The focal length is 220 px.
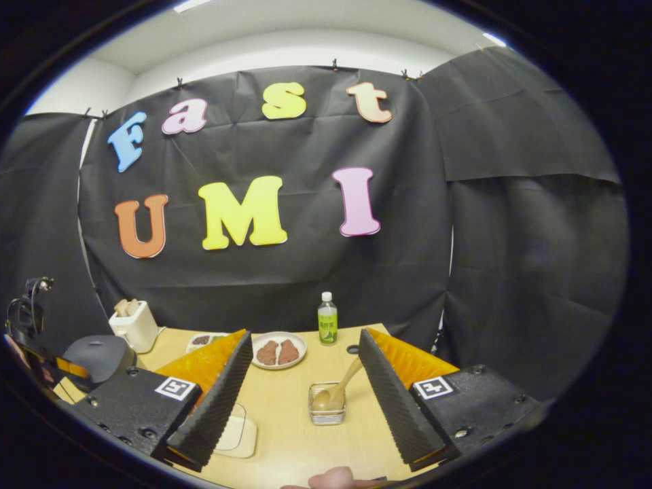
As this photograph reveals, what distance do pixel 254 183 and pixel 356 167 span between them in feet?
1.391

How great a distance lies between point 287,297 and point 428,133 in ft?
3.586

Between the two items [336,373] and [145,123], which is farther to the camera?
[145,123]

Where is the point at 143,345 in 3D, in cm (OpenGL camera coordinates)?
(-63.6, -41.7, -48.4)

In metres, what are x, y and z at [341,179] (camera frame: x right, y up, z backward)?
(0.069, 0.292, -0.834)

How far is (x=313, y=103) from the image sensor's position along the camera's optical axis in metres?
0.797

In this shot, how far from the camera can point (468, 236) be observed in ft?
2.630

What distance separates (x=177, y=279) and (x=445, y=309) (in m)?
1.271

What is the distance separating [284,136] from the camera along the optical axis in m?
0.794

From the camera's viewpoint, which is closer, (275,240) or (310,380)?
(310,380)

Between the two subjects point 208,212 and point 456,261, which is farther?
point 456,261

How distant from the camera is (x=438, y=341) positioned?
978 mm

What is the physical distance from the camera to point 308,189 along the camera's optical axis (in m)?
0.836

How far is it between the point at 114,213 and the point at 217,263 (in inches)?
23.38

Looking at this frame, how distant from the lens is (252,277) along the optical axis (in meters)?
0.823

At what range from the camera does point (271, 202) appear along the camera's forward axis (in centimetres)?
82.2

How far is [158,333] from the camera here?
0.633 metres

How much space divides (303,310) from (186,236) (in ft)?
1.977

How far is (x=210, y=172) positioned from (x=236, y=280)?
527mm

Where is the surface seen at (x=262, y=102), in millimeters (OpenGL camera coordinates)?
(-259, 743, -758)

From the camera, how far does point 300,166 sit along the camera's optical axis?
2.705 feet
